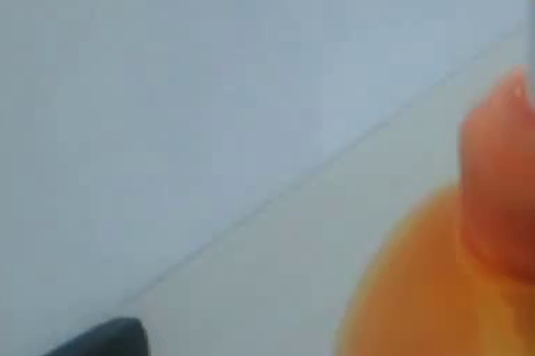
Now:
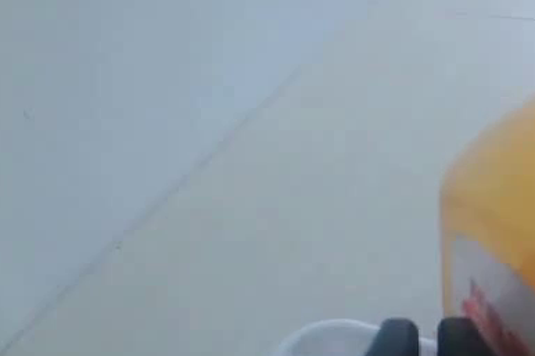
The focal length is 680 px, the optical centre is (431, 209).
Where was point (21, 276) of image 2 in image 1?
[191, 219]
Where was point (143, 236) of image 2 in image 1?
[292, 201]
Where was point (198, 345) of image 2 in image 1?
[307, 312]
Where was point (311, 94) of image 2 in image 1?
[469, 92]
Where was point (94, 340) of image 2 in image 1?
[233, 285]
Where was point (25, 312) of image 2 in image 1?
[190, 247]
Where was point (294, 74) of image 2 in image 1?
[461, 67]
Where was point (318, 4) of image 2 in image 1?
[498, 3]
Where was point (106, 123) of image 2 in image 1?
[278, 103]
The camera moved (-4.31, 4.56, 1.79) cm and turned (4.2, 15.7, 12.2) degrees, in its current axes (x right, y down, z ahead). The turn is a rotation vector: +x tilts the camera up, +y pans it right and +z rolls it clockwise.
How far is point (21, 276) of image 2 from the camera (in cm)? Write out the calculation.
In image 1: (191, 219)
Lens distortion: too large to triangulate
Estimated depth: about 36.2 cm
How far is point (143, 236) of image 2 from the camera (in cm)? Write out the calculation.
In image 1: (292, 201)
Lens distortion: small
Corrected for the turn = (292, 201) rotated by (-4.2, -15.7, -12.2) degrees = (89, 307)
Disparity in y = 307 - 236 = 71 px
Pixels from centre = 307 - 209 = 98 px
Depth = (focal length * move down - pixels from centre * move ahead) / disparity = (680 * 4.56 - 98 * 1.79) / 71 = (3100.8 - 175.42) / 71 = 2925.38 / 71 = 41.2 cm
